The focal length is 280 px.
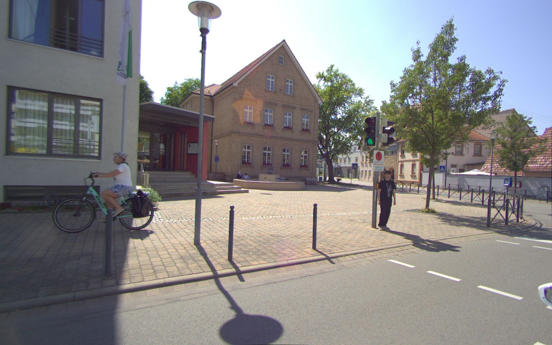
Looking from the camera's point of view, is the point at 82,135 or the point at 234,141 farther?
the point at 234,141

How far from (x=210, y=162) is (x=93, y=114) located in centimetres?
2550

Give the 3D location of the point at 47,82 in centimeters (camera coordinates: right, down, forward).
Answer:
(-702, -269, 861)

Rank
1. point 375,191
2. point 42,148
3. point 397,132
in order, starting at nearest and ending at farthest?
point 375,191, point 42,148, point 397,132

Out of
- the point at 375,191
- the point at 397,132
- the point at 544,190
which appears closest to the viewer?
the point at 375,191

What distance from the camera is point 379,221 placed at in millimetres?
8111

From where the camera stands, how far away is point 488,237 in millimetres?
7461

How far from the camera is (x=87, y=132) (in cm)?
960

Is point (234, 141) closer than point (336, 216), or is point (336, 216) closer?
point (336, 216)

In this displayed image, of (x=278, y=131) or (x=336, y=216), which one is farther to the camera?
(x=278, y=131)

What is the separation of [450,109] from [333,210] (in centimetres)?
630

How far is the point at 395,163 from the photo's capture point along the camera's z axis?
50.1 meters

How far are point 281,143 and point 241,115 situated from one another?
301 inches

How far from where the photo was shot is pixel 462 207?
14987 millimetres

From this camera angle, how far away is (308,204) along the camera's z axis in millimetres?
12491

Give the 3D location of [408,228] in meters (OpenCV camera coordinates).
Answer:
(3.80, 1.49, 8.22)

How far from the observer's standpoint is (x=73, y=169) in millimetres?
9034

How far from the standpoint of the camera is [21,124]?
8.71 meters

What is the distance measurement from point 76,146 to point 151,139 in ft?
27.0

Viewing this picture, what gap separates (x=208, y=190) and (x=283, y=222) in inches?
295

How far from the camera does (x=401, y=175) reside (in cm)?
4795

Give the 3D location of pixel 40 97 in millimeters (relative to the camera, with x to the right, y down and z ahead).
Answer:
(-7485, -2350, 8931)

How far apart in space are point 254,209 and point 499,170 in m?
36.9
